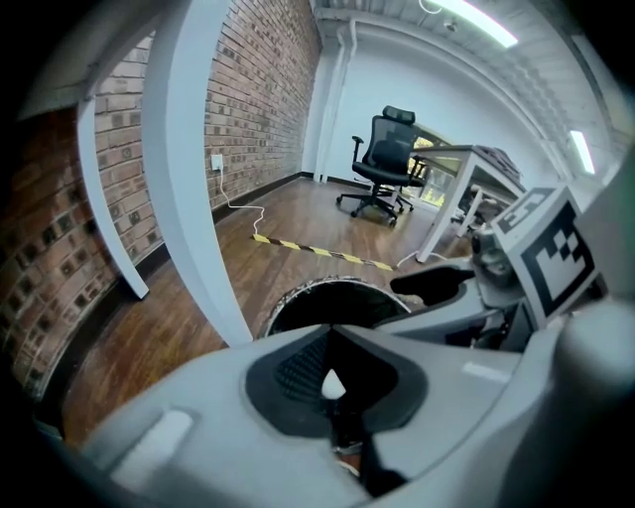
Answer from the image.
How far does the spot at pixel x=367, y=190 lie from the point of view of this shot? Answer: Close to 7.9 feet.
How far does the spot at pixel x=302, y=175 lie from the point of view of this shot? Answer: Close to 7.8 feet.
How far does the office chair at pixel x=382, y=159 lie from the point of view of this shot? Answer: Close to 4.4 feet.
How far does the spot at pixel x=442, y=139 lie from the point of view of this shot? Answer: Close to 5.9 feet.
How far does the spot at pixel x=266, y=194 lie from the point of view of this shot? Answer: Close to 4.4 feet.
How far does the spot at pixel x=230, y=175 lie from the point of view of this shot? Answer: Close to 2.7 feet.
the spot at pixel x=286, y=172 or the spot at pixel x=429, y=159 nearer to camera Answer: Closer: the spot at pixel x=429, y=159
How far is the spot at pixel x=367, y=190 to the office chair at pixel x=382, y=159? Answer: Approximately 3.6 feet.
